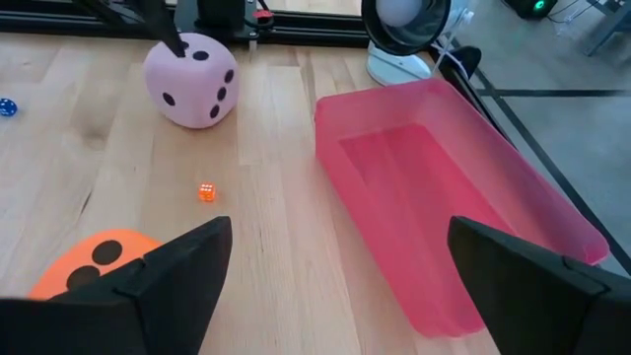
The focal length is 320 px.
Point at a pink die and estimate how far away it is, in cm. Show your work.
Pixel: (191, 82)
Endpoints: (188, 34), (194, 127)
Size in pixels = √((194 − 188)² + (127 − 34)²) = 93 px
Physical size ≈ 10.4 cm
Depth = focal length × physical size / size in pixels = 320 × 10.4 / 93 = 35.8 cm
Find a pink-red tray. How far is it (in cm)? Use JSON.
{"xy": [424, 167], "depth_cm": 39.5}
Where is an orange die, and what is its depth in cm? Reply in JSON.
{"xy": [207, 188], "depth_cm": 32.0}
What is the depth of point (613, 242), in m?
1.428
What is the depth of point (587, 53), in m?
2.525
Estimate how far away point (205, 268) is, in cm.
8.6
